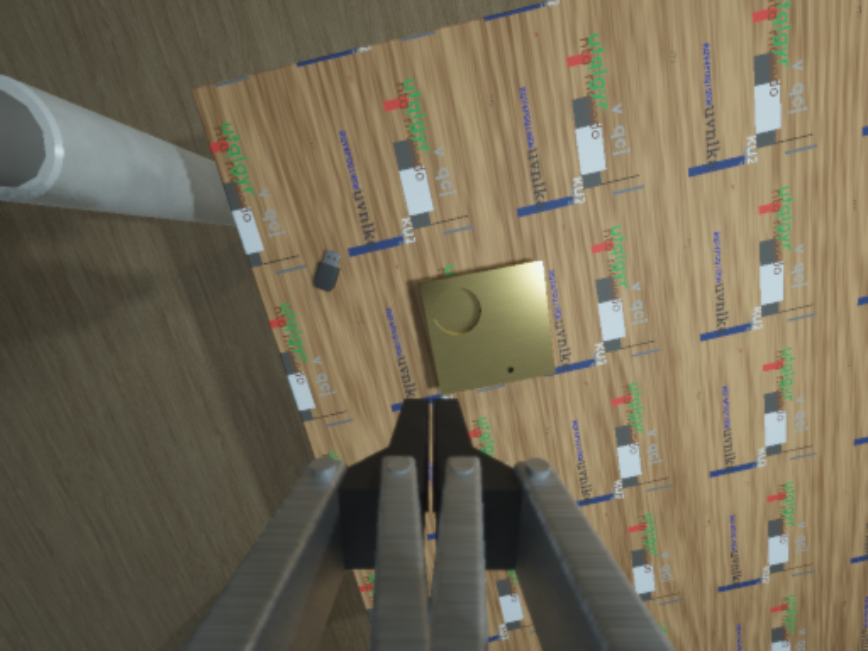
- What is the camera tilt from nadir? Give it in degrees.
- 12 deg
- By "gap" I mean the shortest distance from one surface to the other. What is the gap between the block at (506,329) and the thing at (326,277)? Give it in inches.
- 2.7 inches
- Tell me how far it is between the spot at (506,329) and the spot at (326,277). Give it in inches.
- 6.4 inches
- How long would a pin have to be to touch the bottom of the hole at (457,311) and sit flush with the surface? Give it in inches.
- 0.4 inches
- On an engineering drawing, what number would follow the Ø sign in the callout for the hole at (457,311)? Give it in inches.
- 1.6 inches
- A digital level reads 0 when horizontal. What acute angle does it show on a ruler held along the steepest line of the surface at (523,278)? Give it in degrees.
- 0 deg
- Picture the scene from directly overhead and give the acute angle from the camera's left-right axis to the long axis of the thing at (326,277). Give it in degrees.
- 70 deg
